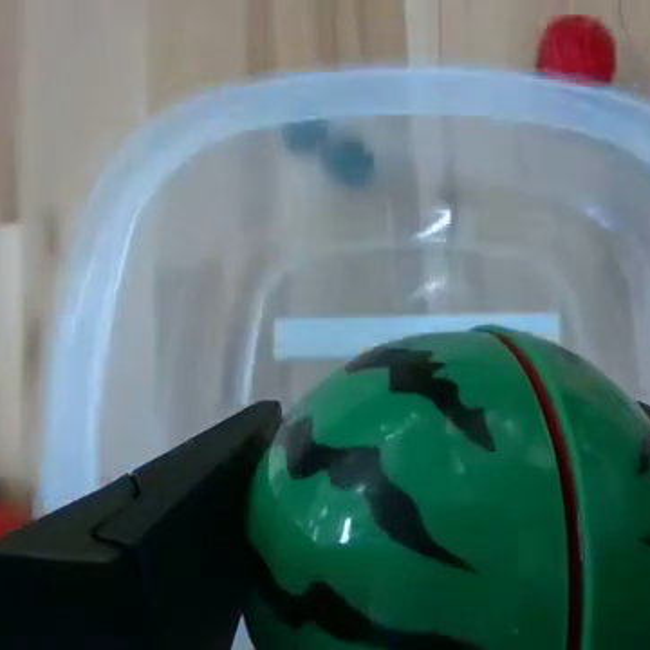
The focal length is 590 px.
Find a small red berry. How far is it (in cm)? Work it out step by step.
Position in the image: (576, 44)
Edges: (540, 40), (616, 56)
Size in pixels = √((616 − 540)² + (56 − 40)²) = 78 px
Real size ≈ 2.3 cm
Distance from the camera = focal length × real size / size in pixels = 590 × 2.3 / 78 = 17.4 cm
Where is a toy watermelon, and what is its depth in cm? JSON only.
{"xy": [468, 522], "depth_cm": 6.3}
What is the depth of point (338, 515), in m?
0.07
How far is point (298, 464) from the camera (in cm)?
7.1
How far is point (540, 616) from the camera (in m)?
0.06
